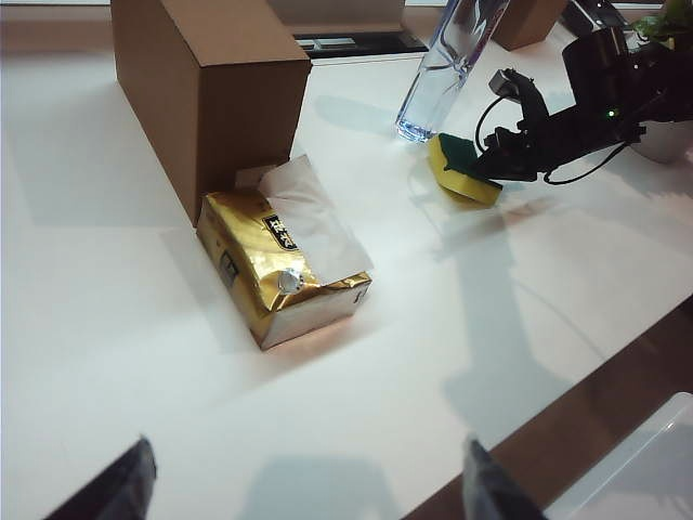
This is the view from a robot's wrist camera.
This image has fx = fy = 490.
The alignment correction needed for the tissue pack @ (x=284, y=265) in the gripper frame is 51 millimeters left and 116 millimeters down.
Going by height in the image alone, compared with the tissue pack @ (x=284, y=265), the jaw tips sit lower.
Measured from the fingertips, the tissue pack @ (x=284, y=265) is 308 millimeters away.
